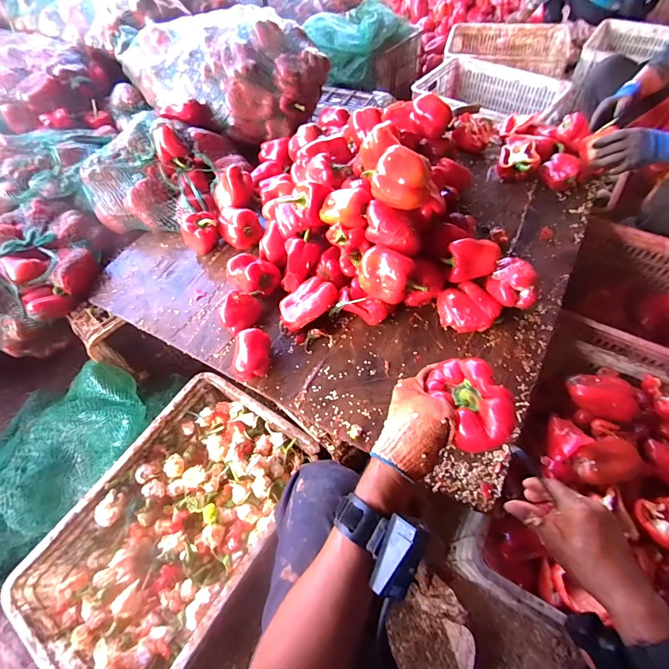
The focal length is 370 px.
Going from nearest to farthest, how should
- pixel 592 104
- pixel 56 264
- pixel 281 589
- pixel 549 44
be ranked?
pixel 281 589, pixel 56 264, pixel 592 104, pixel 549 44

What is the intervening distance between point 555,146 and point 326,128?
624mm

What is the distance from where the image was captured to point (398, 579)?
0.331m

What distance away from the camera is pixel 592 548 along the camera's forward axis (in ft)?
1.274

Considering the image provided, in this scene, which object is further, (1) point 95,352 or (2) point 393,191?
(1) point 95,352

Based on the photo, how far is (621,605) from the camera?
366 millimetres

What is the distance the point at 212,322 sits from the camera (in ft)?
2.639

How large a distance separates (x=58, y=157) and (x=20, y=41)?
0.597m

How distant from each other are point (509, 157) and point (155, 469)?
1.131 meters

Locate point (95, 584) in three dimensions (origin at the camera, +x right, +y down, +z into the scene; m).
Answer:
(-0.437, 0.457, 0.679)

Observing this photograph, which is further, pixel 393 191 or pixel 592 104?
pixel 592 104

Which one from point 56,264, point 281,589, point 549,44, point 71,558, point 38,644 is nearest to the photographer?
point 281,589

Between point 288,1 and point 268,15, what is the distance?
1.320 meters

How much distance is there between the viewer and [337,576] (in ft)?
1.146

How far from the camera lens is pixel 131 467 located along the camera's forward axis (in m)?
0.764

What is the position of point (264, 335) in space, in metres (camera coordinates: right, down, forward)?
(-0.134, 0.003, 0.715)

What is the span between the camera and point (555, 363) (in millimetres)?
837

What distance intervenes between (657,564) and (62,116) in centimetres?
179.9

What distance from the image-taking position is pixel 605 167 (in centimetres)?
95.4

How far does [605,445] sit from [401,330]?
1.337 ft

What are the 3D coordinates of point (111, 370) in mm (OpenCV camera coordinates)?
(-533, 86, 888)

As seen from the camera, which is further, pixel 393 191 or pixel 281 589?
pixel 393 191

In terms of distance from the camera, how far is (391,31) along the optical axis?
1.677 m
